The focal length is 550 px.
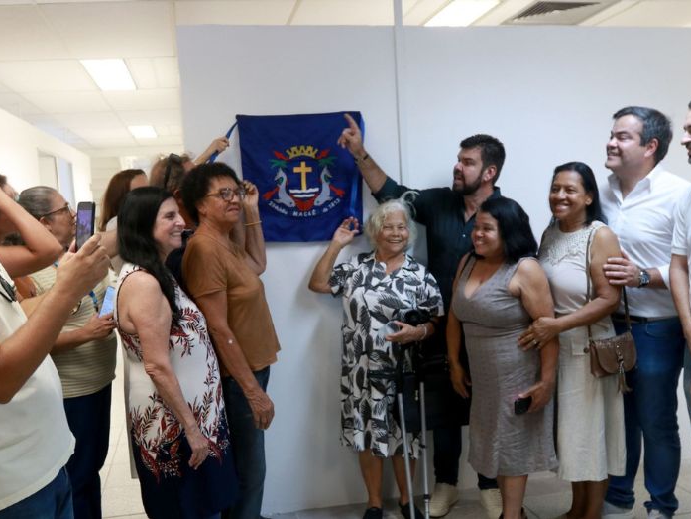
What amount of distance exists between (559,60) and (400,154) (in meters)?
1.04

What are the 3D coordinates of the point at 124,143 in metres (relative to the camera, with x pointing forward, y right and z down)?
(10.82, -4.34, -2.28)

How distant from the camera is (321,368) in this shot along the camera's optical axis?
2.90 meters

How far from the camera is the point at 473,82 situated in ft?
9.65

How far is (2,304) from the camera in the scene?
4.18 ft

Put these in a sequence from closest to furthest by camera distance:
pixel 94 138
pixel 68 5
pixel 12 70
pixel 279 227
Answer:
pixel 279 227 < pixel 68 5 < pixel 12 70 < pixel 94 138

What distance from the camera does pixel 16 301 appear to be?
1.36 meters

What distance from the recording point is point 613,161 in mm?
2463

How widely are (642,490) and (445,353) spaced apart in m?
1.34

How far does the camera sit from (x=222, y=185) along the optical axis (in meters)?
2.18

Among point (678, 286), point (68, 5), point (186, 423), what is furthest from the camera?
point (68, 5)

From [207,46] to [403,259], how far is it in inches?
54.8

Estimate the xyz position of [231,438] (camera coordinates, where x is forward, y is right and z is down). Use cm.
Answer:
(224, -46, 72)

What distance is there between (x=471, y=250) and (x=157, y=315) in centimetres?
146

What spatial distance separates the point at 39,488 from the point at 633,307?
91.9 inches

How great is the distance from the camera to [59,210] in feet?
7.11

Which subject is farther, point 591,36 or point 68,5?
point 68,5

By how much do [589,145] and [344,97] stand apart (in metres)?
1.39

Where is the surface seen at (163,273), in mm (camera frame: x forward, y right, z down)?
(1774, -586, 45)

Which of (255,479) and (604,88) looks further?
(604,88)

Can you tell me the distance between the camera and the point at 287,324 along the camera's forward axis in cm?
285

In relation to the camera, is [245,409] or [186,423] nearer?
[186,423]

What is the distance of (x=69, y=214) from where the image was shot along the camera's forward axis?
7.25 feet
